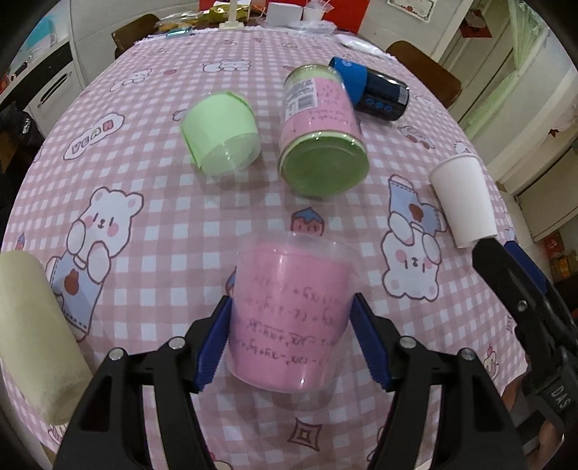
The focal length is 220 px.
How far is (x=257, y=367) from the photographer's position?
88 mm

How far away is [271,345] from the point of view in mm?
88

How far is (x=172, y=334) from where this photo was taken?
0.121 meters

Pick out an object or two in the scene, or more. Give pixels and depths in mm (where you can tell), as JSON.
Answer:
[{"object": "cream cup", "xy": [33, 336]}, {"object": "white cup", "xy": [462, 199], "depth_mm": 170}, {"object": "light green cup", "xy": [220, 134], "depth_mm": 132}, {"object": "pink plastic cup", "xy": [293, 315], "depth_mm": 89}]

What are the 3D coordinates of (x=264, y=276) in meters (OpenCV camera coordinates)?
(-0.011, 0.014, 0.093)

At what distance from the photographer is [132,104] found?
199 mm

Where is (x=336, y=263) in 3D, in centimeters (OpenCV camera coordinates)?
(2.0, 0.9, 9.5)

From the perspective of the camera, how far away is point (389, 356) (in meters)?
0.066

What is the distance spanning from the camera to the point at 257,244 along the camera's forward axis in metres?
0.095

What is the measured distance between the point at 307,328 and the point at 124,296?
0.129 meters

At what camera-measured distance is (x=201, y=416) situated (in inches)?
4.02

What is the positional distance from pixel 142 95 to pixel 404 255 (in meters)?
0.379

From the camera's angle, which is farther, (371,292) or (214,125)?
(371,292)

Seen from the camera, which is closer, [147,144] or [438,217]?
[147,144]

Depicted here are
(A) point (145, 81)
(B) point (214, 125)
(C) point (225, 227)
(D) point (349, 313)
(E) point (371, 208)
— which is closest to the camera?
(D) point (349, 313)

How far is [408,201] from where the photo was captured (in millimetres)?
207

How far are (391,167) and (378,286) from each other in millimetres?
140

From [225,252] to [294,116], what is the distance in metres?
0.109
